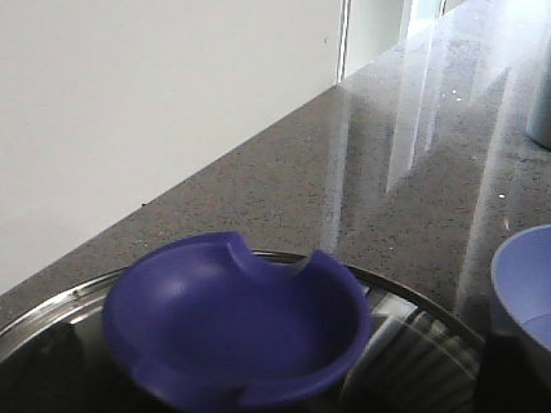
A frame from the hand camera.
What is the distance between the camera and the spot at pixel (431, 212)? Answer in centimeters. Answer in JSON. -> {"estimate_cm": 53.8}
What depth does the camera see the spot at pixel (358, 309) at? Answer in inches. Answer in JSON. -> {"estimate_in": 5.8}
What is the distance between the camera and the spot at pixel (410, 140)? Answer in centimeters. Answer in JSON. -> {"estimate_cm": 65.1}
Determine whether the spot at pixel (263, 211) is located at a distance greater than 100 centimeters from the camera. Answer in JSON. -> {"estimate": false}
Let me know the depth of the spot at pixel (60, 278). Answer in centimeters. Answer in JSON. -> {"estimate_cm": 44.3}
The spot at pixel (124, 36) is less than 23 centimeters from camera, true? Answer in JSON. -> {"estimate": false}
